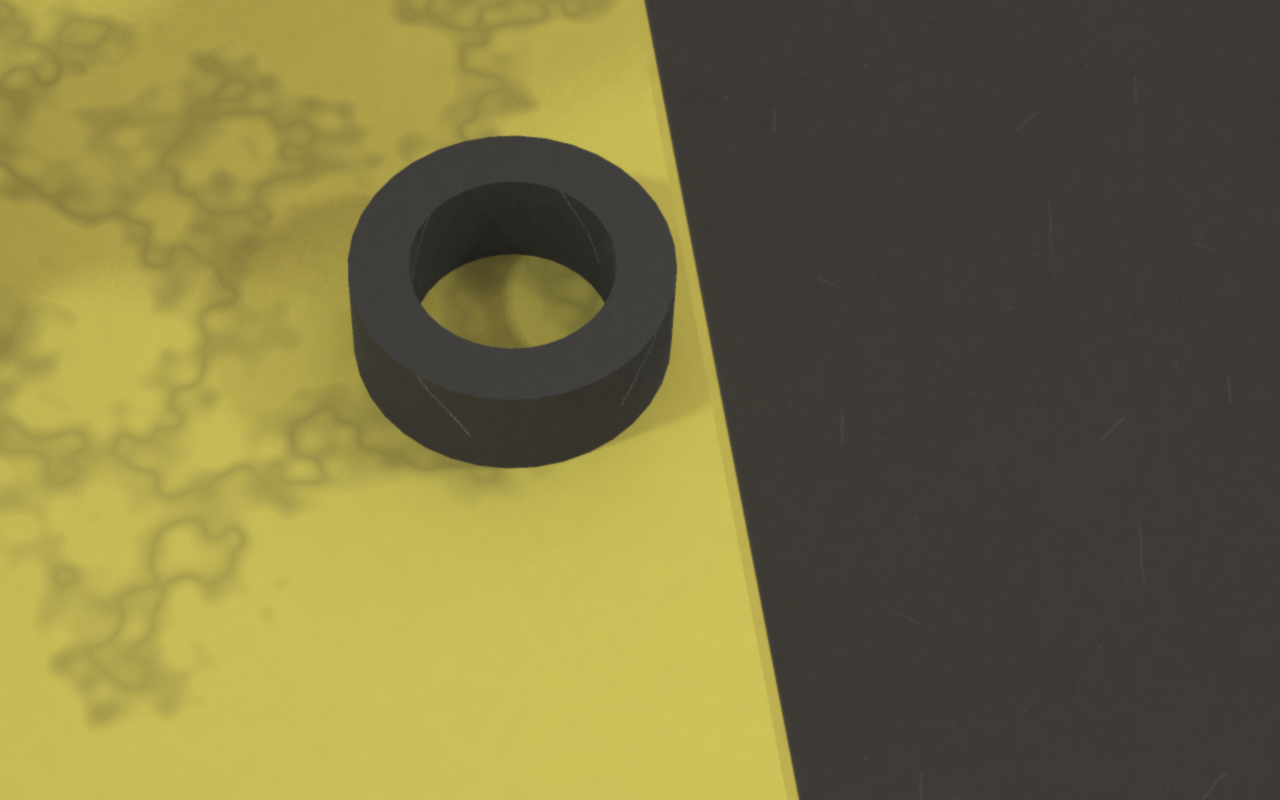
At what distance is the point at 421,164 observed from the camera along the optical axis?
1.486 ft

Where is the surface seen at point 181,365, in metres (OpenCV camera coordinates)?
(-0.072, -0.005, 0.453)

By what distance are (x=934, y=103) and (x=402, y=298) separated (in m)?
0.913

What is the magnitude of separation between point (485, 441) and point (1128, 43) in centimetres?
96.4

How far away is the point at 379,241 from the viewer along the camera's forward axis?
444mm

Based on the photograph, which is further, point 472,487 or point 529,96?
point 529,96

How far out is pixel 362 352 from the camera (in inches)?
17.48

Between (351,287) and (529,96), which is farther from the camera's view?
(529,96)

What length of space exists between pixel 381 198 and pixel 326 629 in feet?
0.227

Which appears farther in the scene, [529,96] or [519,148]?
[529,96]

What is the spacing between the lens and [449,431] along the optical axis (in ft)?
1.439

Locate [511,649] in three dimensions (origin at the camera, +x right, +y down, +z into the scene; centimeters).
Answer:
(-1.9, 3.7, 42.7)

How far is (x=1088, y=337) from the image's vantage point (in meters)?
1.256

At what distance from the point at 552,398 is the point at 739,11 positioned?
3.099 feet

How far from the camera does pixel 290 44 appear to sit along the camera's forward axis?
0.491m

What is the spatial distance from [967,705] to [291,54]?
712mm

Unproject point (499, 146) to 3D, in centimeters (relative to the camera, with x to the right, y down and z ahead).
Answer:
(-2.2, -4.0, 45.6)

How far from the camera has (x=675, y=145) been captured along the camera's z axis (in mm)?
1308

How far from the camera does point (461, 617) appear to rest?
16.90 inches

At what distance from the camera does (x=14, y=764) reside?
413 millimetres

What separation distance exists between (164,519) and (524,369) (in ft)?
0.196
